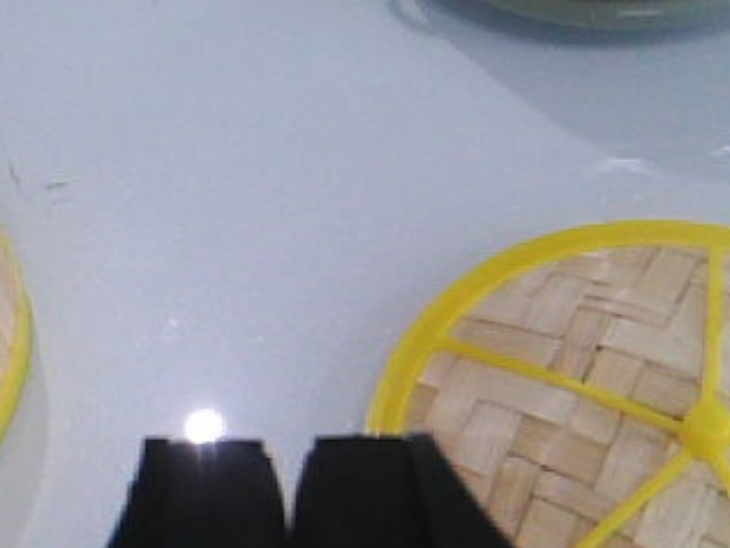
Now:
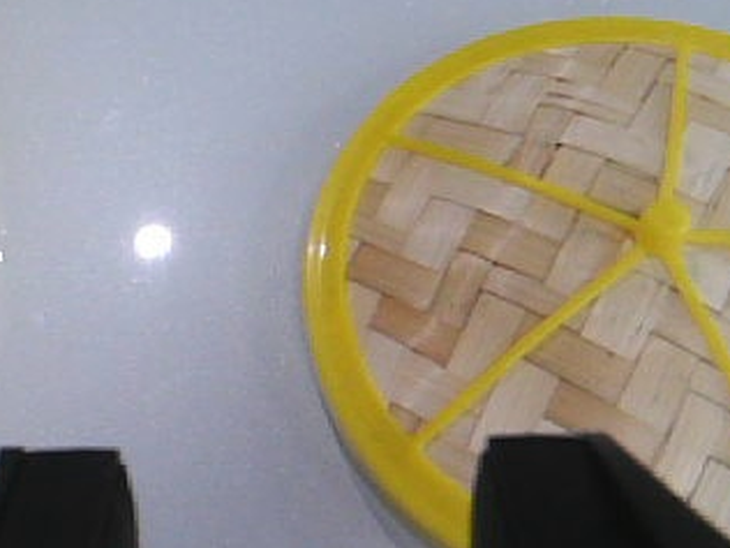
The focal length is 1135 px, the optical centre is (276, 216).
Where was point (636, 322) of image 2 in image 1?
[687, 527]
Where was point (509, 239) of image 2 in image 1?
[557, 443]
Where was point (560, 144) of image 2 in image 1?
[600, 346]
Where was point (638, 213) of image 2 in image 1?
[681, 416]
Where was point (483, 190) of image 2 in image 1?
[529, 394]
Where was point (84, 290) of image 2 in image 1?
hidden
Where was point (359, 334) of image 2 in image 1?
hidden
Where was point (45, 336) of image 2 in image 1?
out of view
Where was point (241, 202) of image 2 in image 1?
[294, 407]
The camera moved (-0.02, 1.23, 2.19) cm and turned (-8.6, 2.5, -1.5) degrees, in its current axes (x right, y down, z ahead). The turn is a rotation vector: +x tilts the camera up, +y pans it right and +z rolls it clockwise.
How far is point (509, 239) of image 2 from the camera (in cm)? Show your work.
Same point in image 1: (557, 443)
Lens distortion: small
With the camera's turn undone = (557, 443) rotated by (8.6, -2.5, 1.5) degrees = (497, 275)
Disparity in y = 275 − 239 = 36 px
Pixels from centre = 275 − 216 = 59 px
Depth = (focal length × move down − pixels from centre × move ahead) ÷ disparity = (1135 × 1.23 − 59 × 2.19) ÷ 36 = (1396.05 − 129.21) ÷ 36 = 1266.84 ÷ 36 = 35.2 cm
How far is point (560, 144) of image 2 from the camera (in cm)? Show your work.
Same point in image 1: (600, 346)
Lens distortion: small
With the camera's turn undone = (600, 346) rotated by (8.6, -2.5, 1.5) degrees = (544, 182)
Disparity in y = 182 − 144 = 38 px
Pixels from centre = 182 − 216 = -34 px
Depth = (focal length × move down − pixels from centre × move ahead) ÷ disparity = (1135 × 1.23 − (-34) × 2.19) ÷ 38 = (1396.05 − (-74.46)) ÷ 38 = 1470.51 ÷ 38 = 38.7 cm
